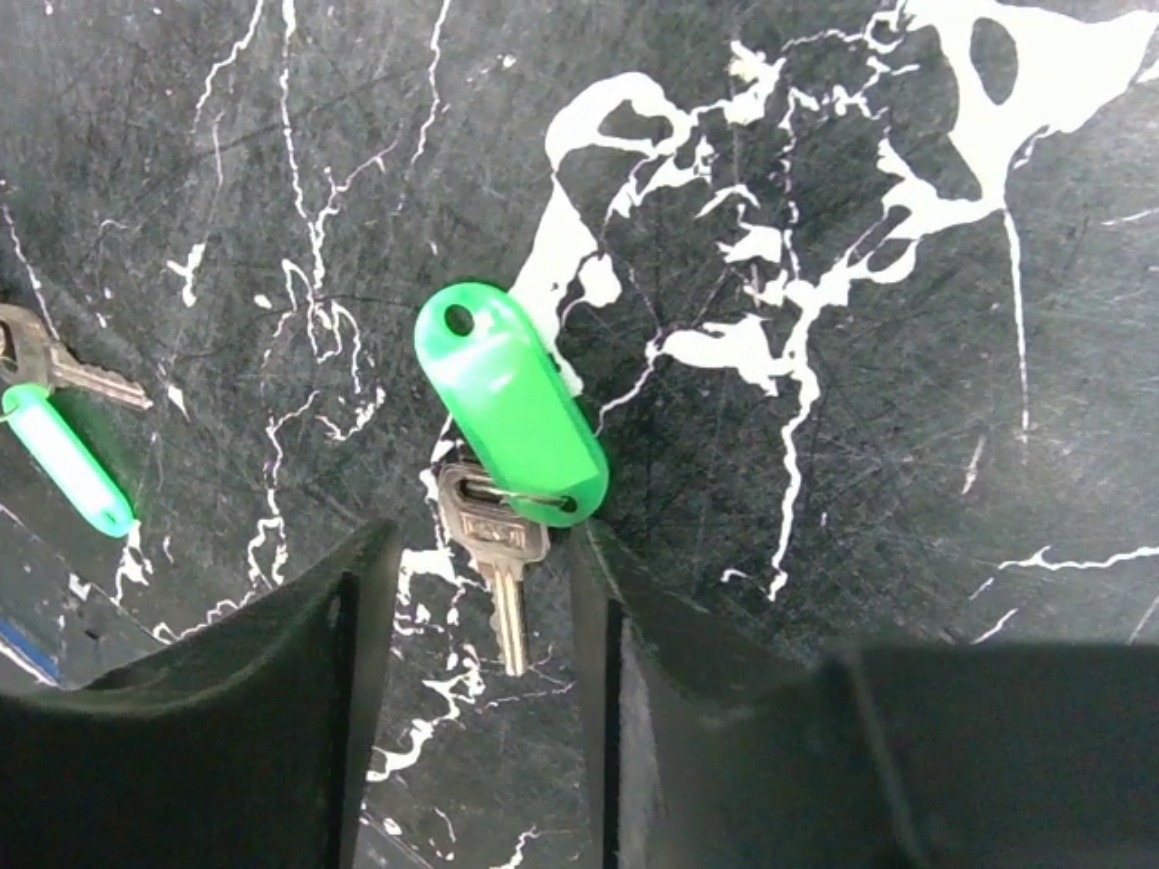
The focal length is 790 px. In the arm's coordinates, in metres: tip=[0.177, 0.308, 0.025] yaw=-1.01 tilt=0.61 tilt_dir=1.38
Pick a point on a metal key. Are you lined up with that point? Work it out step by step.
Metal key: at (506, 542)
Where the gripper would land, going straight down: (496, 517)
Gap right in the image: about 0.002 m
Gap up in the image: about -0.006 m
Image right, in the arm's axes = (cos(yaw), sin(yaw)) = (cos(-1.01), sin(-1.01)) = (0.532, -0.847)
Image up, in the arm's axes = (-sin(yaw), cos(yaw)) = (0.847, 0.532)
Move = gap right * image right + gap up * image up = 0.002 * (0.532, -0.847) + (-0.006) * (0.847, 0.532) = (-0.004, -0.005) m
Goal = tip + move = (0.177, 0.308) + (-0.004, -0.005) = (0.173, 0.303) m
Distance to move = sqrt((-0.004)^2 + (-0.005)^2) = 0.006 m
Lined up (within 0.02 m)? 0.006 < 0.02, so yes
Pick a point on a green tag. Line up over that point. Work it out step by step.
Green tag: at (484, 361)
Where the gripper would land, going straight down: (496, 517)
Gap right in the image: about 0.000 m
Gap up in the image: about 0.034 m
Image right, in the arm's axes = (cos(yaw), sin(yaw)) = (cos(-1.01), sin(-1.01)) = (0.532, -0.847)
Image up, in the arm's axes = (-sin(yaw), cos(yaw)) = (0.847, 0.532)
Move = gap right * image right + gap up * image up = 0.000 * (0.532, -0.847) + 0.034 * (0.847, 0.532) = (0.029, 0.018) m
Goal = tip + move = (0.177, 0.308) + (0.029, 0.018) = (0.206, 0.326) m
Distance to move = sqrt(0.029^2 + 0.018^2) = 0.034 m
Lined up to begin with (within 0.02 m)? 0.034 >= 0.02, so no
